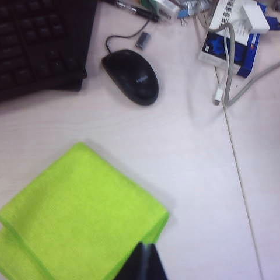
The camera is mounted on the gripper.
(1) How far do I shift left or right to line up with the black mouse at [131, 76] in millimeters? Digits only. Use signs: + is right.
Solution: -56
(2) How far left/right, up/down and in/out from the fingertips is the black keyboard at [30, 47] in millimeters? Digits only. Use signs: + is right and up and forward.
Solution: (-193, 13, 324)
(3) Work out how far the gripper fingertips are from the rag at [76, 219]. [millimeters] Digits only.
Solution: 257
(4) How much farther forward along the gripper's pointing direction is the black mouse at [131, 76] than the fingertips in millimeters? Digits only.
Solution: 331
